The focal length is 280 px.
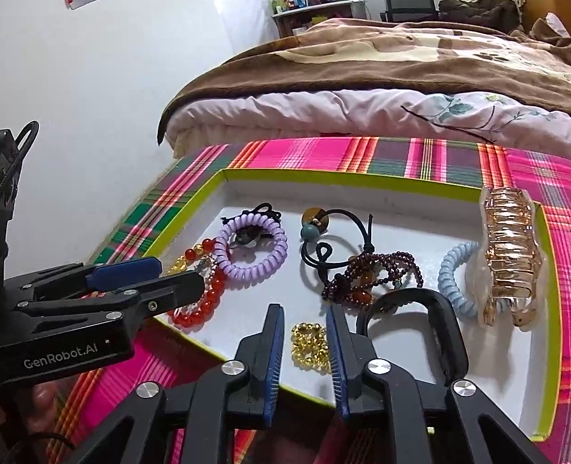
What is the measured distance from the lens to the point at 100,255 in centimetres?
29.9

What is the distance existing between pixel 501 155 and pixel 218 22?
2040mm

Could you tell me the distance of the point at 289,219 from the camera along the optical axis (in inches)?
9.30

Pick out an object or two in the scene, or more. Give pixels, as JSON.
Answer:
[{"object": "black curved band", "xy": [437, 315]}, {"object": "dark garnet bead strand", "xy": [374, 277]}, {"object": "purple spiral tie", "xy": [253, 244]}, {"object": "red bead bracelet", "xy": [202, 301]}, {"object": "pale blue spiral tie", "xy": [450, 282]}]

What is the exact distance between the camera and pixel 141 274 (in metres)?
0.183

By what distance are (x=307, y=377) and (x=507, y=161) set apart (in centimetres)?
27.1

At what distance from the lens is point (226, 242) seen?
0.688ft

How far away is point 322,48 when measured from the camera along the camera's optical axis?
2.570 feet

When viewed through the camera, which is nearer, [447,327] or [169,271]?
[447,327]

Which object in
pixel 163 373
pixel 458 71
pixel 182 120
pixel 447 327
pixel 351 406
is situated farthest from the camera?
pixel 182 120

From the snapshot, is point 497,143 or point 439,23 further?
point 439,23

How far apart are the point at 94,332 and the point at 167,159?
158.5 centimetres

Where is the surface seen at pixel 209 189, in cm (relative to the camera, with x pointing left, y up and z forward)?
(7.3, 4.1, 26.2)

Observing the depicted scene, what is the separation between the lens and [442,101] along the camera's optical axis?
44.1 centimetres

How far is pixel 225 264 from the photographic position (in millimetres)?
202

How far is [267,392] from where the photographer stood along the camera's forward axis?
0.071m

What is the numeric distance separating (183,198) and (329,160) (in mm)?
177

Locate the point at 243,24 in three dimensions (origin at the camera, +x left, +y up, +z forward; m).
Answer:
(0.352, 1.608, 1.735)
